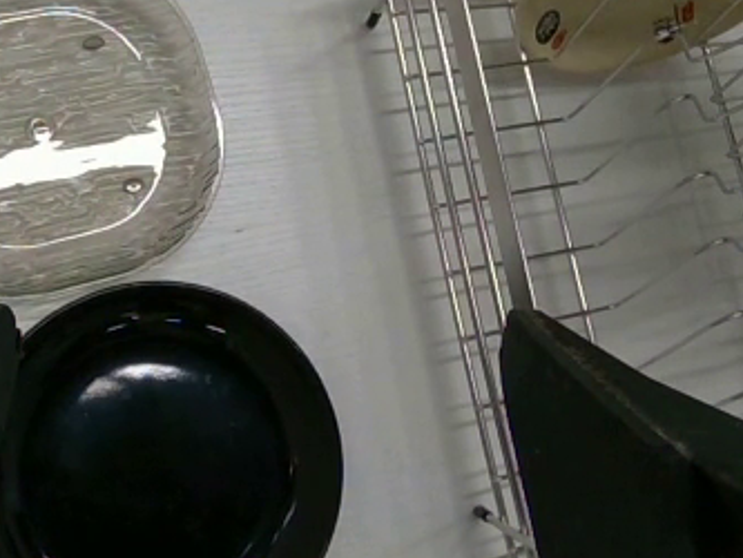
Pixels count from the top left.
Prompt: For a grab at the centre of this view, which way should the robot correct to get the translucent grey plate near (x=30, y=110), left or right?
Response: left

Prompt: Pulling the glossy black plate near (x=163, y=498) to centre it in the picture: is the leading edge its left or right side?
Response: right

